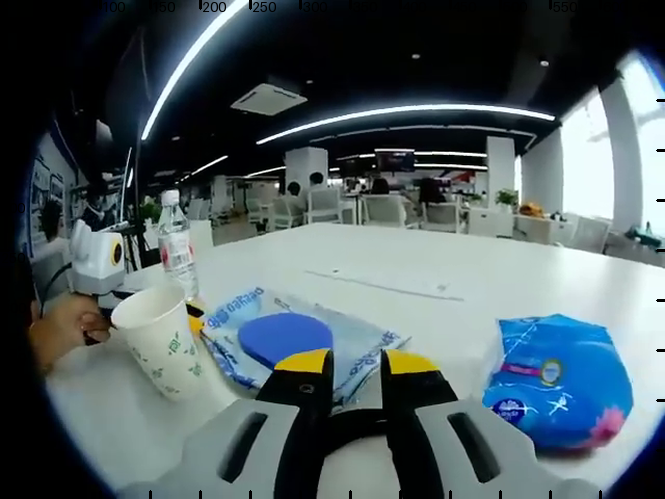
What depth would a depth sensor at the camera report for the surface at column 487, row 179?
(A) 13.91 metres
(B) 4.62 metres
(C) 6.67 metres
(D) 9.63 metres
(B)
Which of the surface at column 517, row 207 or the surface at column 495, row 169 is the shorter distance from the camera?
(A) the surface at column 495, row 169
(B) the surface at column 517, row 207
(B)
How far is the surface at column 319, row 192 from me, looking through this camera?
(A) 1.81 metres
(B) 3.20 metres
(B)
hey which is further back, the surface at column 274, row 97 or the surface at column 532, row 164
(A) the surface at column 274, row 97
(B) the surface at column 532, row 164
(B)
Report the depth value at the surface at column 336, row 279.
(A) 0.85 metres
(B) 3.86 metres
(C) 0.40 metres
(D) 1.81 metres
(C)
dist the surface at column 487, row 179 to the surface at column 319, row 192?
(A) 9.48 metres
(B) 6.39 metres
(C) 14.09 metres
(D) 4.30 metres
(D)
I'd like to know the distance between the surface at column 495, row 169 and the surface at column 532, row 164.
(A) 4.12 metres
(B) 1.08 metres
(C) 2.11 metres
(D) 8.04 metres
(B)
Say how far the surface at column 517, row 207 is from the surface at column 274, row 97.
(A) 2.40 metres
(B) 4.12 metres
(B)
